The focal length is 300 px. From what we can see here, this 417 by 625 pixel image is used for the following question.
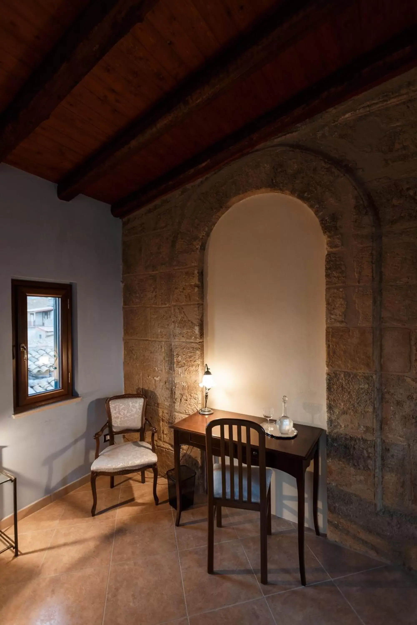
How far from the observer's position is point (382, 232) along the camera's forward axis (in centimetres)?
207

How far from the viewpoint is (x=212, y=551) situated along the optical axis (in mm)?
1989

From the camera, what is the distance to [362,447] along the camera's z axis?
6.98 feet

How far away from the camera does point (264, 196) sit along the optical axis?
2.59 metres

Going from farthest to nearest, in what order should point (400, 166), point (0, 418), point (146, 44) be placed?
point (0, 418), point (400, 166), point (146, 44)

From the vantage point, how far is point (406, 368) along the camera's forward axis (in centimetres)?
199

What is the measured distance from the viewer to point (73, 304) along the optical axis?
304 centimetres

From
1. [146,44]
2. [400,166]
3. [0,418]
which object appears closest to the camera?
[146,44]

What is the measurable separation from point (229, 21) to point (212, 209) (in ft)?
4.38

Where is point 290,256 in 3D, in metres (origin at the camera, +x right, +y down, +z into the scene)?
(0.67, -0.46, 2.48)

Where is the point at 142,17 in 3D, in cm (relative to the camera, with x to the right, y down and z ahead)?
(-30, -134, 138)

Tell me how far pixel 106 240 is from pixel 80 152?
39.7 inches

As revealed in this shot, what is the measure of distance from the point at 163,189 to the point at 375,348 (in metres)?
2.33

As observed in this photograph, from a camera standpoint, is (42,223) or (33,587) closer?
(33,587)

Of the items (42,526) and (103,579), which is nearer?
(103,579)

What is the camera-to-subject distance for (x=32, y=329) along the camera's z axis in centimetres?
271

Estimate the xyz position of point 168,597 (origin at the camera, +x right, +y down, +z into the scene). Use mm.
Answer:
(-239, 1718, 1822)

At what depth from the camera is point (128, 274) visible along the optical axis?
3.43 metres

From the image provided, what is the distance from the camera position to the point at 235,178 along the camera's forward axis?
2.67 metres

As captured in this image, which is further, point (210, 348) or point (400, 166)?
point (210, 348)

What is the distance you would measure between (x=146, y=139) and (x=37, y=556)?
307 centimetres

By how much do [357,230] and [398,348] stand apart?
855 millimetres

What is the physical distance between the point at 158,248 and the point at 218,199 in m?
0.84
